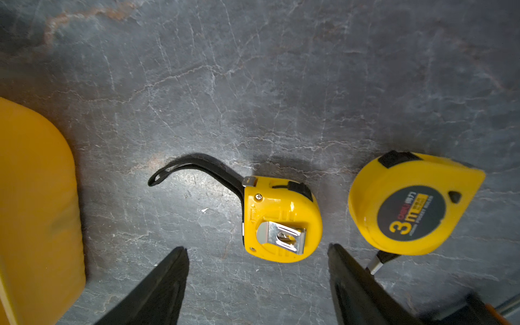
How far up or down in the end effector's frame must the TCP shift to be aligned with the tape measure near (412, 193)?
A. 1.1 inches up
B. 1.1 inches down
A
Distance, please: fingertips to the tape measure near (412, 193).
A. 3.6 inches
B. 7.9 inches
A
